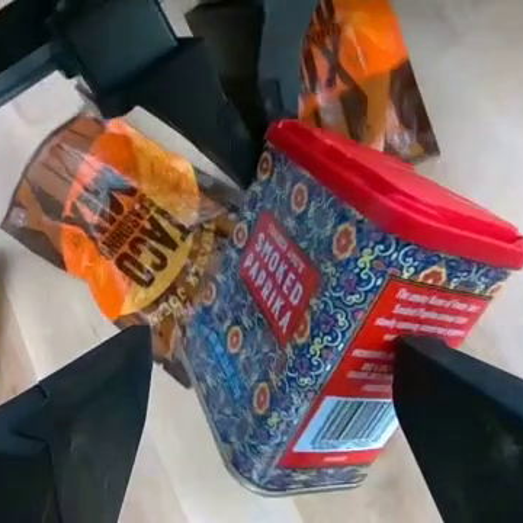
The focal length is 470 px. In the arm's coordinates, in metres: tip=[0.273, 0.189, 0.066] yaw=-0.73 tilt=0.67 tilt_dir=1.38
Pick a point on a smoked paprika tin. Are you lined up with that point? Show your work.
Smoked paprika tin: pixel (342, 314)
Going straight down, the gripper lands at: (272, 343)
Offset right in the picture ≈ 0.018 m
Offset up in the picture ≈ 0.005 m
Picture right, in the arm's axes = (cos(yaw), sin(yaw)) = (cos(-0.73), sin(-0.73)) = (0.745, -0.667)
Picture up, in the arm's axes = (-sin(yaw), cos(yaw)) = (0.667, 0.745)
Move = offset right × picture right + offset up × picture up = 0.018 × (0.745, -0.667) + 0.005 × (0.667, 0.745) = (0.017, -0.008) m
New position = tip + move = (0.273, 0.189) + (0.017, -0.008) = (0.290, 0.181) m
Length of the move = √(0.017² + (-0.008)²) = 0.019 m
Lined up (within 0.02 m)? 0.019 < 0.02, so yes
